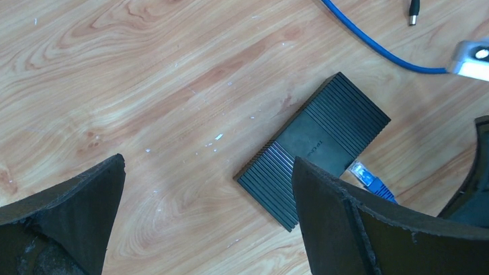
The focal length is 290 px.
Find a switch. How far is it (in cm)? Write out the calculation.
Location: (323, 140)
Edge pixels: (261, 205), (365, 95)
Size in pixels = √((365 - 261)² + (205 - 95)²) = 151 px
Real size ≈ 13.8 cm
Depth = focal length · real size / size in pixels = 290 · 13.8 / 151 = 26.5 cm
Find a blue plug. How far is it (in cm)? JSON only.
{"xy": [373, 181], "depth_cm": 27.0}
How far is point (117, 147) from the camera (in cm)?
28.2
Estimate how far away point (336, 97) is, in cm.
26.4
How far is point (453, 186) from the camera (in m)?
0.286
